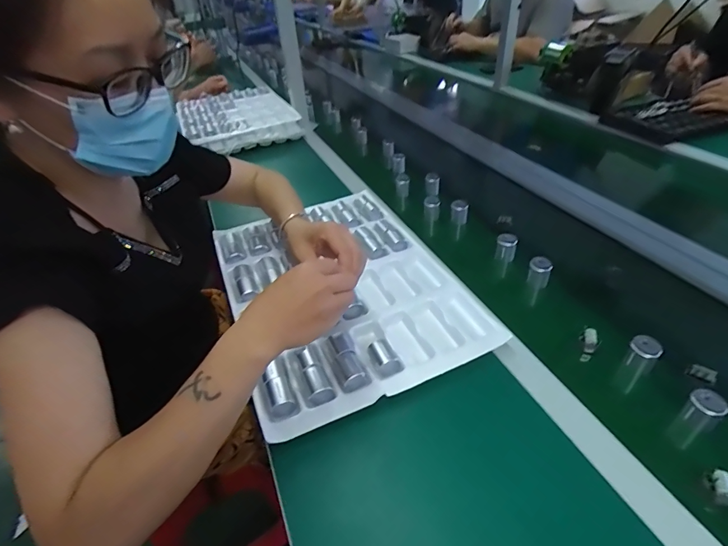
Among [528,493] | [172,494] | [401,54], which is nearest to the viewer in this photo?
[172,494]

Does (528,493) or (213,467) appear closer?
(528,493)

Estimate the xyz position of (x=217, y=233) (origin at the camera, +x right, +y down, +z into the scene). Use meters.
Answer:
(-0.269, -0.072, 0.732)

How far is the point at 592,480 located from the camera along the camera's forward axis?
16.01 inches

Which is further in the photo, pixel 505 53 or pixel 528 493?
pixel 505 53

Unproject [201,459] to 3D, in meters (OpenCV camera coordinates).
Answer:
(-0.141, 0.162, 0.347)

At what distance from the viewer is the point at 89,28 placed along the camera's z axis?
322mm

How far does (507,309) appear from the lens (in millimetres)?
636

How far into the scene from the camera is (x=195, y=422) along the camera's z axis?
13.37 inches

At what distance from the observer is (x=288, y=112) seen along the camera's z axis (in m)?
1.047

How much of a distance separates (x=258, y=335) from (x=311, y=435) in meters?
0.139

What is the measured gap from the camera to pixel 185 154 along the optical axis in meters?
0.583

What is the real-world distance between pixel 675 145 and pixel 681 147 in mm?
15

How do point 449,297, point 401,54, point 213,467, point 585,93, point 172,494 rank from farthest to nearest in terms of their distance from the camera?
point 401,54 → point 585,93 → point 213,467 → point 449,297 → point 172,494

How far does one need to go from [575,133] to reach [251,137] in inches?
39.04

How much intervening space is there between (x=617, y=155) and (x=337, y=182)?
2.844ft

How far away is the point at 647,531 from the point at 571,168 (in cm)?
122.1

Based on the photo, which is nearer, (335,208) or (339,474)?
(339,474)

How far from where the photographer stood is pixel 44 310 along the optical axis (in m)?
0.330

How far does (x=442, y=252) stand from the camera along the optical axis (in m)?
0.765

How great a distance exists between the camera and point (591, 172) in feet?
4.221

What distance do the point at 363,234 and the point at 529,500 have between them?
435mm

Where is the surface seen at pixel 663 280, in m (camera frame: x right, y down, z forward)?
(0.417, 0.011, 0.554)
